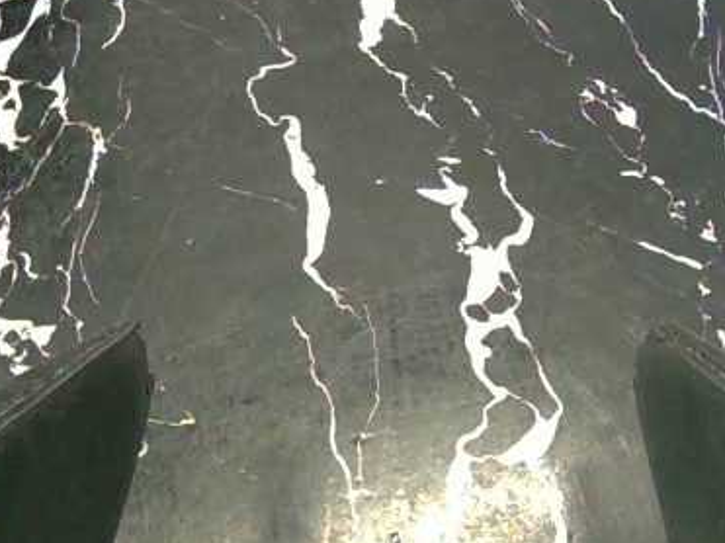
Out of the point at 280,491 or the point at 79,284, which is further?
the point at 79,284

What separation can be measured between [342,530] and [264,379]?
43 millimetres

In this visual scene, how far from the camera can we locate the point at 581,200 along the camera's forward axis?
23.4 cm

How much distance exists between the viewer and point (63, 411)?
11.3 centimetres

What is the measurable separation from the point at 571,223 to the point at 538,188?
0.55 inches

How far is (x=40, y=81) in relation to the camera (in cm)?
26.9

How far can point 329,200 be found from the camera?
241 mm

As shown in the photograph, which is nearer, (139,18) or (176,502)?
(176,502)

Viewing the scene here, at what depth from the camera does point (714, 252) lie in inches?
8.78

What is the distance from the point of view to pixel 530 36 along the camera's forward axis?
258 millimetres

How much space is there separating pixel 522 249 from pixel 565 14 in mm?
83

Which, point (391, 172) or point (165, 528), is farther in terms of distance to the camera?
point (391, 172)

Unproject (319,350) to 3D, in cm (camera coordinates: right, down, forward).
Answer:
(-1.1, 2.0, 22.4)

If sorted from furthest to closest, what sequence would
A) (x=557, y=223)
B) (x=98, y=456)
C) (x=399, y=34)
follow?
(x=399, y=34) → (x=557, y=223) → (x=98, y=456)

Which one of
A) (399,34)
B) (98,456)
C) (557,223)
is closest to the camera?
(98,456)

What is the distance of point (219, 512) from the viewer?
0.209 m

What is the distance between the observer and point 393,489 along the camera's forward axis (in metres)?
0.207

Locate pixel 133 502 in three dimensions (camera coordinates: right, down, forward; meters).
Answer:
(-0.056, 0.056, 0.212)

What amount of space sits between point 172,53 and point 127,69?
0.015m

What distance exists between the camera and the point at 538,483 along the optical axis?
20.4 cm

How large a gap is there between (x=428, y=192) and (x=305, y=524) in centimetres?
9.5

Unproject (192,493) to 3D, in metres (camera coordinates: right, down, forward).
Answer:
(-0.041, 0.054, 0.212)

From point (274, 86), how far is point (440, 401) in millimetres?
110
